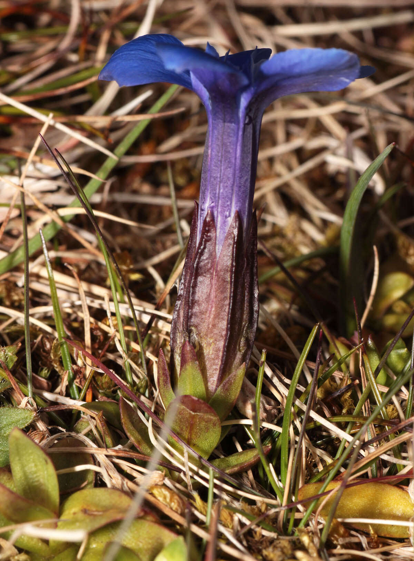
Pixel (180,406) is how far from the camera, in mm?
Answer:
57mm.
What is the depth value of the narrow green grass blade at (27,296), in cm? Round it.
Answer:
6cm.
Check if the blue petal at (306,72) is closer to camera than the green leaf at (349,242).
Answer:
Yes.
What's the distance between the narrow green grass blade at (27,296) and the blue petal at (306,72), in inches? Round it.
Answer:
1in.
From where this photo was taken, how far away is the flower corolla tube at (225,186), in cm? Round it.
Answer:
6cm.
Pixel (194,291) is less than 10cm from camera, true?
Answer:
Yes.
